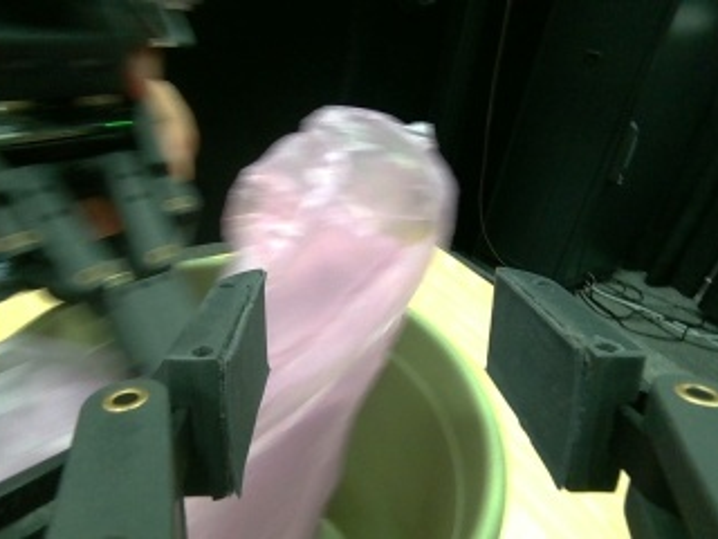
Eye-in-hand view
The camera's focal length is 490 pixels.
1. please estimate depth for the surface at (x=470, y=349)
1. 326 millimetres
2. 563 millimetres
2
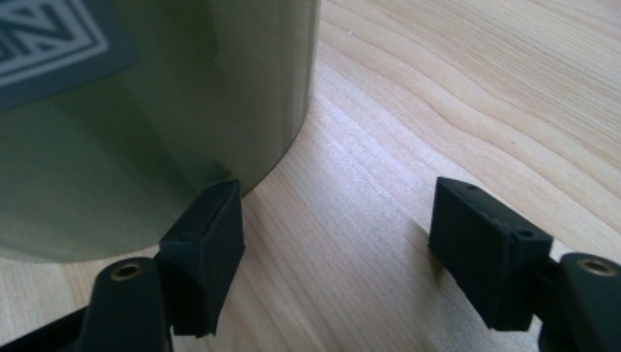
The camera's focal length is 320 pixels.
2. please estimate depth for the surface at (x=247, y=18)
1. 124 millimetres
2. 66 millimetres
2
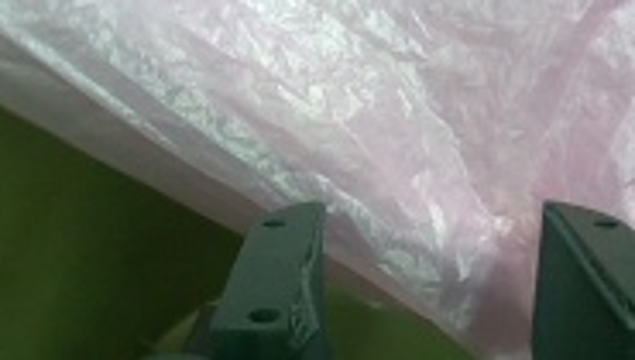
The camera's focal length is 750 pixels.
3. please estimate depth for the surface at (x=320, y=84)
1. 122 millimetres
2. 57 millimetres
1
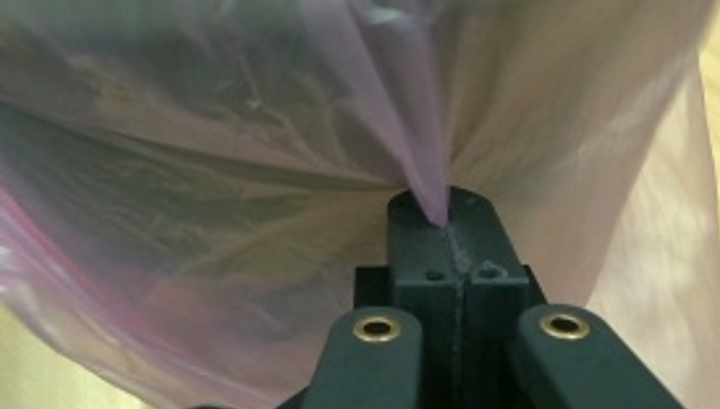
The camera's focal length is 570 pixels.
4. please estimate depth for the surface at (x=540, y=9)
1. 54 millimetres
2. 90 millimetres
2
